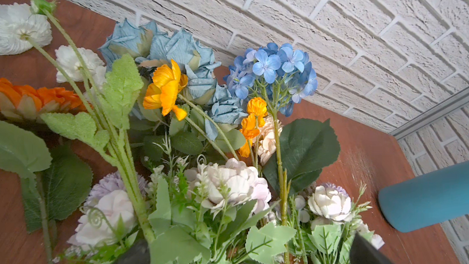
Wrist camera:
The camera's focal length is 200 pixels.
[request] If the green stem near (47,246) were knocked straight sideways toward the farther of the photo's left and right edges, which edge would it head for, left or right?
[reply] Right
[request] After flipping this image so top swaps with bottom, is the green stem near (47,246) on the right or left?
[reply] Left
